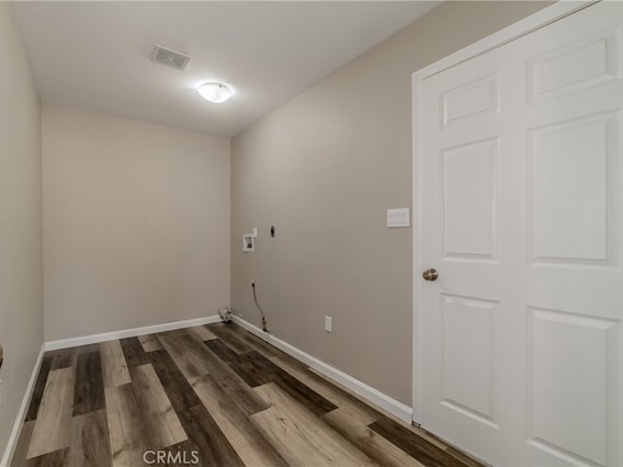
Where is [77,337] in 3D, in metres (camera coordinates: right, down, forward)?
(-2.47, 1.09, 3.14)

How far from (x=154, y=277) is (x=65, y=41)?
242 centimetres

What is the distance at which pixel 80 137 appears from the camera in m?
3.18

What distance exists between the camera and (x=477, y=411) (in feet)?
5.30

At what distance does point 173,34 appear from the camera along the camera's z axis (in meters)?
2.03

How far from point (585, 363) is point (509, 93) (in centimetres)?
126

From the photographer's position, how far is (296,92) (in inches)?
113

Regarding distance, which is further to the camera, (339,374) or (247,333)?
(247,333)

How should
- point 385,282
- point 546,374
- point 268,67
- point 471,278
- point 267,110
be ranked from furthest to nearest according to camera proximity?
point 267,110 > point 268,67 > point 385,282 > point 471,278 > point 546,374

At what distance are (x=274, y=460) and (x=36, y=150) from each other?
3169 millimetres

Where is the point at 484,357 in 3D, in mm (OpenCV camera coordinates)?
(902, 651, 1602)

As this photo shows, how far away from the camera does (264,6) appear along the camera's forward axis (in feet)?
5.89

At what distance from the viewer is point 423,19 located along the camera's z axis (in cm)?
186

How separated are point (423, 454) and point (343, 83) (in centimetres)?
251

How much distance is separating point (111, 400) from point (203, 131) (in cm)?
309

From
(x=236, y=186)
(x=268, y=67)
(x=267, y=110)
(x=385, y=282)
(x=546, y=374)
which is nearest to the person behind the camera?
(x=546, y=374)

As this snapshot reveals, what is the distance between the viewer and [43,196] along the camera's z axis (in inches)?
118

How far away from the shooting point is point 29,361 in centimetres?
215

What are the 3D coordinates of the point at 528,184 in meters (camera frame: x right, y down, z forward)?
(1.01, -0.23, 1.44)

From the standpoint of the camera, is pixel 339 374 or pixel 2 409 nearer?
pixel 2 409

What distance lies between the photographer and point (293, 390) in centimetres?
226

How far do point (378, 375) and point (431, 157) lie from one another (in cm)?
148

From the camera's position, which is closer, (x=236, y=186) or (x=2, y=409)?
(x=2, y=409)
